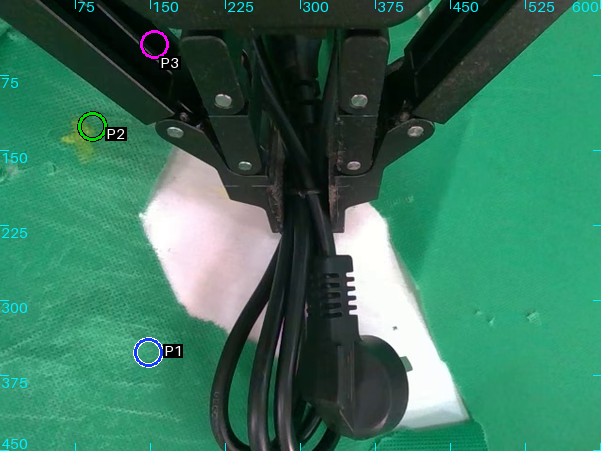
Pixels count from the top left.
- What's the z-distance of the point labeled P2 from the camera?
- 16 centimeters.
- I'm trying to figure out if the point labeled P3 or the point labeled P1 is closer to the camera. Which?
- The point labeled P3.
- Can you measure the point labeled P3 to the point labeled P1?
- 11 centimeters.
